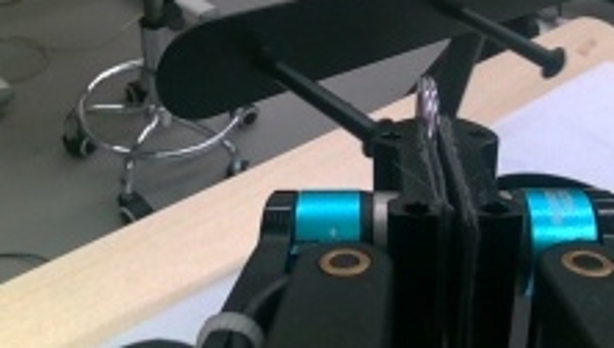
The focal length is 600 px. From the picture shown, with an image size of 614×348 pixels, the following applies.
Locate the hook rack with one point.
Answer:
[413, 23]

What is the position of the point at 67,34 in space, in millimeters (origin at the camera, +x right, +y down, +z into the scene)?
(-615, -364, 1635)

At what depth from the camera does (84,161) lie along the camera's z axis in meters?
1.294

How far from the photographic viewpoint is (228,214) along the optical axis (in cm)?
37.6

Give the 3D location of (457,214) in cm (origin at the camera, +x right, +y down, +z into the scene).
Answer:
(2.2, 0.6, 8.4)

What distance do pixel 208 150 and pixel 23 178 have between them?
358 millimetres

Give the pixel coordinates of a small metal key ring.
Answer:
(430,109)

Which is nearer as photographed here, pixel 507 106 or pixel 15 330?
pixel 15 330

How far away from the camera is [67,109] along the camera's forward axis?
55.67 inches

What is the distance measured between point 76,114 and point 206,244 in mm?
1051

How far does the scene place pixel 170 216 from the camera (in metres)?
0.370

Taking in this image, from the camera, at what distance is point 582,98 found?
1.572ft

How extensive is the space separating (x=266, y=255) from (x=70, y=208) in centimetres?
119.5

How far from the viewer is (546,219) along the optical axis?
0.082m

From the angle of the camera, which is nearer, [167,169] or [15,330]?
[15,330]

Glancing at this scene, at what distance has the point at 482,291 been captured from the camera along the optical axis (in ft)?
0.265

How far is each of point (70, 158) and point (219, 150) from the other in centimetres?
30.0

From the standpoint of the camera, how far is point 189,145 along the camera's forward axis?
4.285 feet
